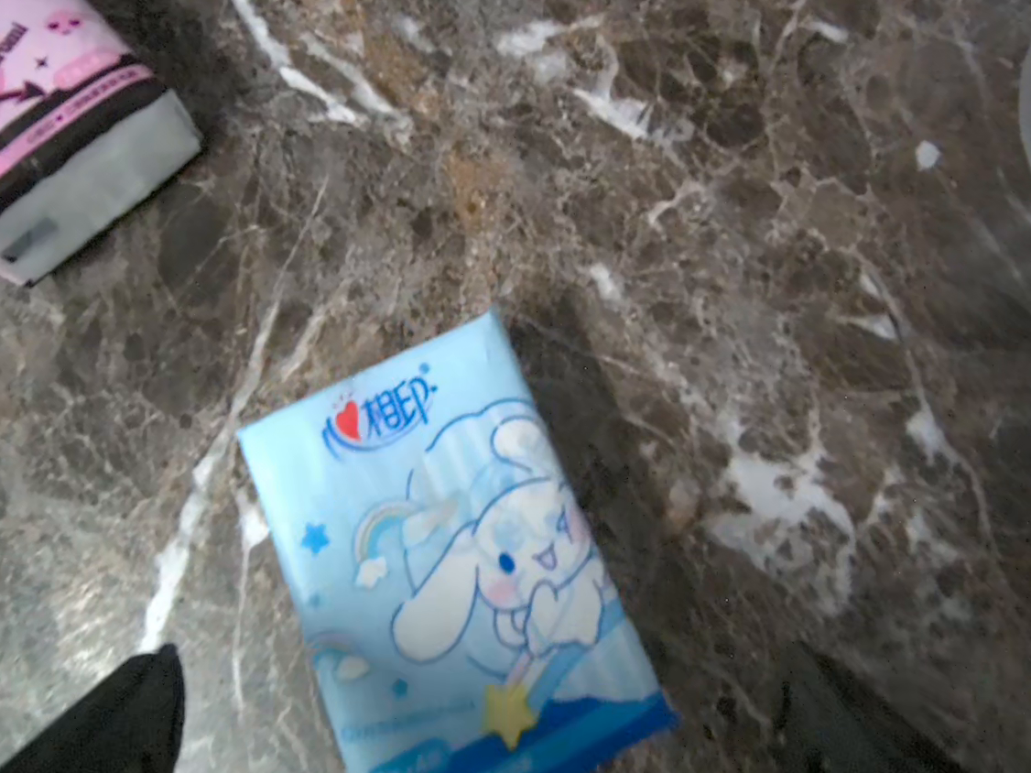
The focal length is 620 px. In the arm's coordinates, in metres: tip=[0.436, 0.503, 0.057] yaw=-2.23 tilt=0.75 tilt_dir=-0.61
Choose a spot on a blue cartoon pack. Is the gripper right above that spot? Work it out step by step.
Blue cartoon pack: at (458, 580)
Where the gripper would land: (476, 668)
Offset right in the picture: about -0.003 m
Offset up in the picture: about 0.013 m
Picture right, in the arm's axes = (cos(yaw), sin(yaw)) = (cos(-2.23), sin(-2.23)) = (-0.612, -0.790)
Picture up, in the arm's axes = (-sin(yaw), cos(yaw)) = (0.790, -0.612)
Move = offset right * picture right + offset up * picture up = -0.003 * (-0.612, -0.790) + 0.013 * (0.790, -0.612) = (0.012, -0.006) m
Goal = tip + move = (0.436, 0.503) + (0.012, -0.006) = (0.448, 0.497) m
Length of the move = sqrt(0.012^2 + (-0.006)^2) = 0.013 m
Lined up (within 0.02 m)? 0.013 < 0.02, so yes
